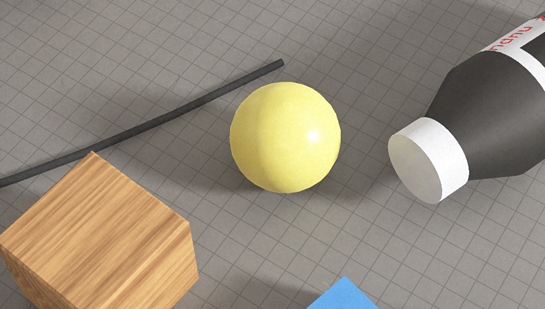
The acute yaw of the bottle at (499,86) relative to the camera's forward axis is 54°.
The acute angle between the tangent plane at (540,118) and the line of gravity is 43°.
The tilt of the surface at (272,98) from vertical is 74°.
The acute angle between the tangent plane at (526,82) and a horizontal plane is 12°.
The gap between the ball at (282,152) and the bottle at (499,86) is 18 millimetres.
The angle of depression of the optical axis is 57°.
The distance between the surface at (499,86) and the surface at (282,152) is 82 millimetres.
